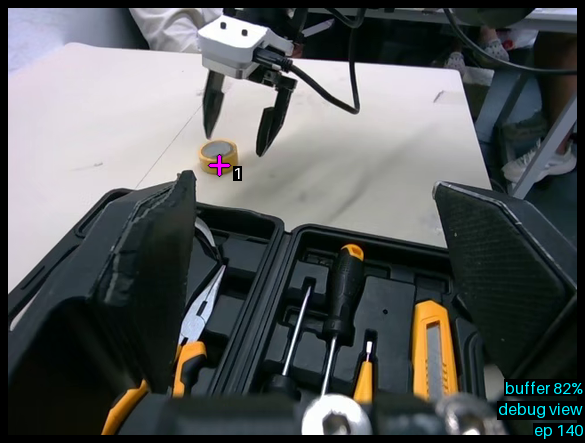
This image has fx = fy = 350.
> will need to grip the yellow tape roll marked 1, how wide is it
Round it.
I'd put it at 2 inches.
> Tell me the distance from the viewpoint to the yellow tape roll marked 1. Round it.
16 inches.
